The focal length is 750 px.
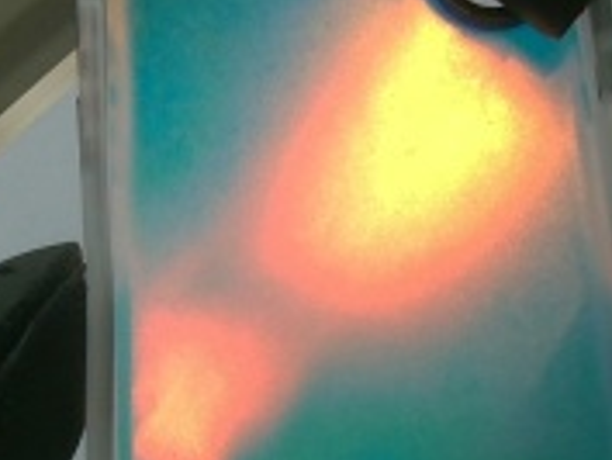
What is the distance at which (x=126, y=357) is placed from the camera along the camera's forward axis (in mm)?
86

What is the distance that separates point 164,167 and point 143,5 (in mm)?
23

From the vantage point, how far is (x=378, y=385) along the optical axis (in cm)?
8.5

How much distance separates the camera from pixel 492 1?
0.097m

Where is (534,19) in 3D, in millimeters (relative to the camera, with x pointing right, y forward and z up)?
(27, 90, 25)

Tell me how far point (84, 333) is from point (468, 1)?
64mm

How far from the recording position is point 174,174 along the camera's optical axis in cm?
9.1

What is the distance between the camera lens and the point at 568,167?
0.091m

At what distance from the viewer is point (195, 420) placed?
0.275ft

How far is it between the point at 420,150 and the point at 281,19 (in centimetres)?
2.5

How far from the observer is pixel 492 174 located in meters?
0.091

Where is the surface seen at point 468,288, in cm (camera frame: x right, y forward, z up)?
(1.9, 8.8, -0.7)

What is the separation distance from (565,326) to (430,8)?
4.3 cm

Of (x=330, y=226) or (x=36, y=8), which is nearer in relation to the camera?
(x=330, y=226)

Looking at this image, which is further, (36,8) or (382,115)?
(36,8)

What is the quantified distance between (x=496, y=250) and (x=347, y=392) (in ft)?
0.080

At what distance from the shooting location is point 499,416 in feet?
0.278

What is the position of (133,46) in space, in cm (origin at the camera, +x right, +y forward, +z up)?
(-2.2, 9.6, 2.3)

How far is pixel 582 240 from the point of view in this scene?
89 mm
